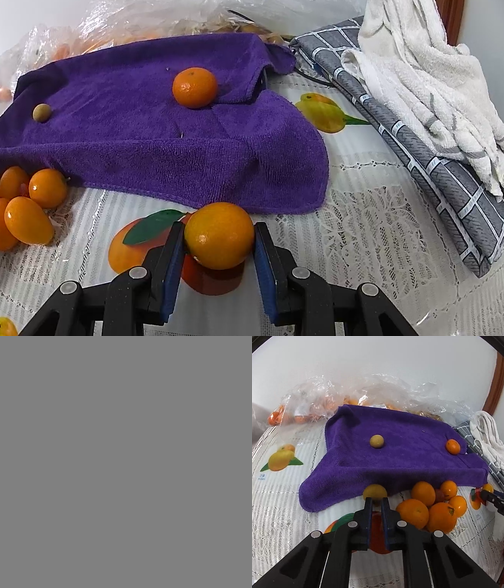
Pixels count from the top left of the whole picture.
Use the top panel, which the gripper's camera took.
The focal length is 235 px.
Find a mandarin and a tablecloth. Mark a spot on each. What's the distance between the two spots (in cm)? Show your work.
Mandarin: pixel (194, 88), depth ≈ 19.1 cm
Tablecloth: pixel (367, 252), depth ≈ 11.3 cm
Difference in the image plane ≈ 16.0 cm
Depth difference = 19.1 − 11.3 = 7.8 cm
Distance = √(difference in the image plane² + depth difference²) = √(16.0² + 7.8²) = 17.8 cm
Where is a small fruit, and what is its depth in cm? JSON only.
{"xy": [42, 112], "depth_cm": 22.0}
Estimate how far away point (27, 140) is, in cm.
21.2
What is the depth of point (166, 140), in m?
0.135
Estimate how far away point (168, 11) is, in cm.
28.3
